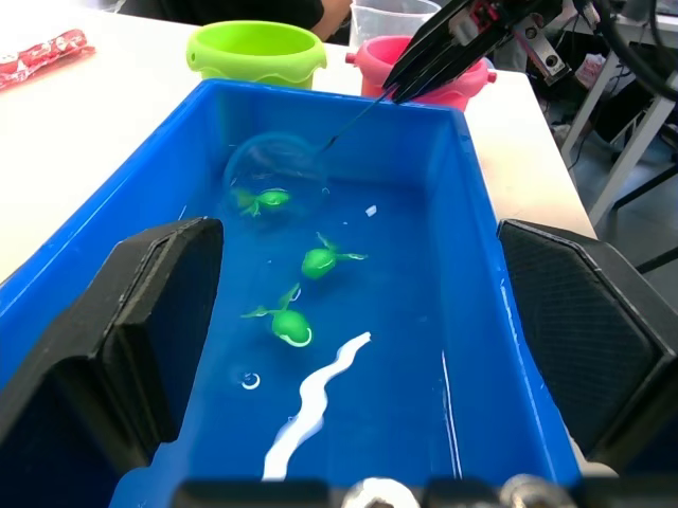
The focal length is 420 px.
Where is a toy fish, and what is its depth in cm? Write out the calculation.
Position in the image: (271, 198)
Edges: (239, 203), (288, 201)
Span in pixels = sqrt((288 - 239)^2 + (203 - 201)^2) = 49 px
True span: about 3.6 cm
Distance from the camera = focal length * true span / span in pixels = 420 * 3.6 / 49 = 30.9 cm
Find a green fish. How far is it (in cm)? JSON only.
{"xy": [290, 325], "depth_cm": 21.4}
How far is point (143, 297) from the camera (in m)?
0.060
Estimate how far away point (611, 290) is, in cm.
6.3
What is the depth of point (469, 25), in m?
0.253
